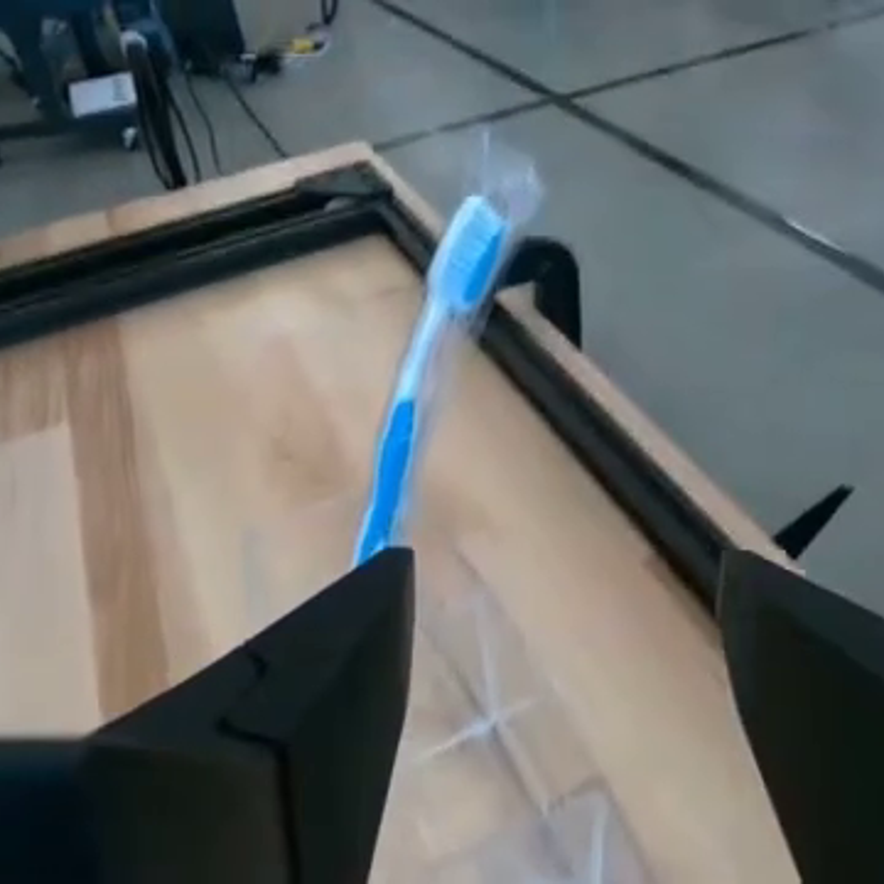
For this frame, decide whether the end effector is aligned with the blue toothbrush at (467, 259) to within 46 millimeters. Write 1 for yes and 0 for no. 1
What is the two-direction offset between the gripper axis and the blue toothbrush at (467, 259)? Left by 1.8 centimeters / up by 2.5 centimeters
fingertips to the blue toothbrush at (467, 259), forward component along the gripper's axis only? About 13.8 centimeters
